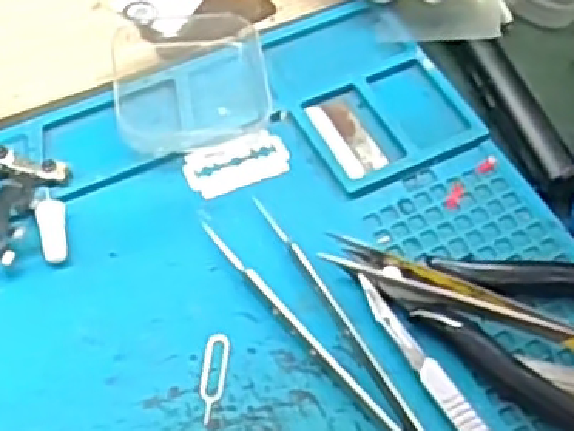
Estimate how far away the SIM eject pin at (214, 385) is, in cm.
31.8
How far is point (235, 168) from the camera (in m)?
0.365
